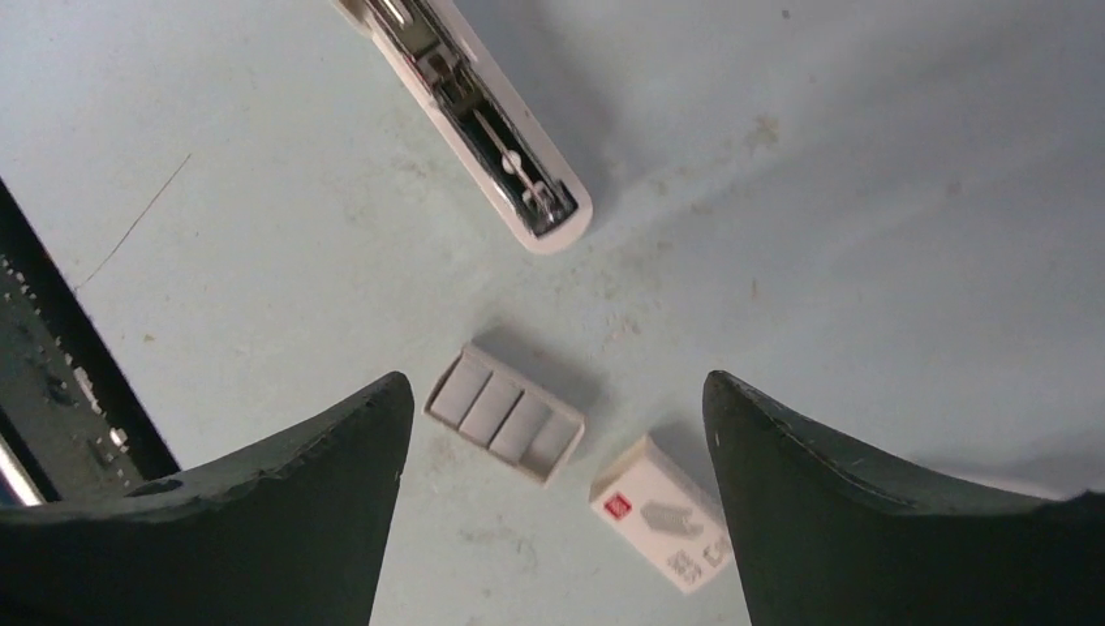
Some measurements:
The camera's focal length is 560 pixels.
Q1. So how long's the white printed box at (x=650, y=501), in centimeters? A rough figure will do.
A1. 6

Q2. If I'm looking through this camera, how far away is the white printed box at (x=650, y=501), in centimeters? A rough figure will do.
A2. 21

Q3. Planning a pinch grasp on the white printed box at (x=650, y=501): how wide is it, in centimeters? A rough figure will do.
A3. 3

